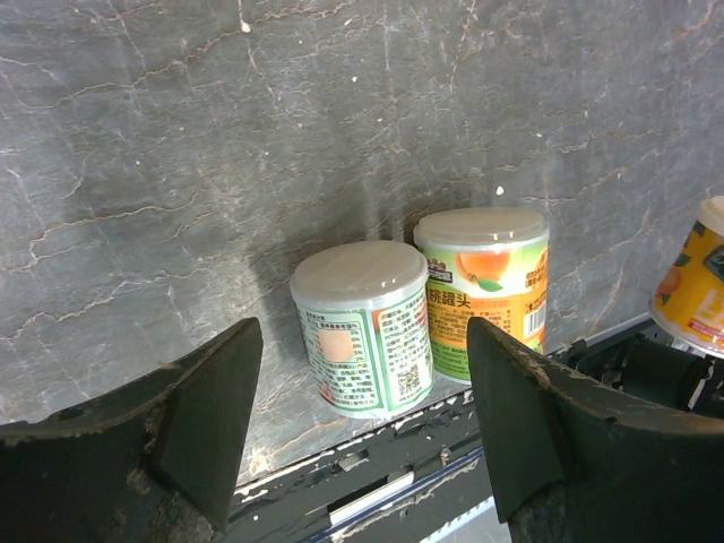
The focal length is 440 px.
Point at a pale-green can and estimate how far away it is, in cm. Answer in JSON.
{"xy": [360, 328], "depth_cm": 19.6}
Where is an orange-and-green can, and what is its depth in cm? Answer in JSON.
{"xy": [484, 289], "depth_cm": 22.9}
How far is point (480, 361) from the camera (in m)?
0.132
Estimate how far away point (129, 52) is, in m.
0.178
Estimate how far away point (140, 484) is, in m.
0.073
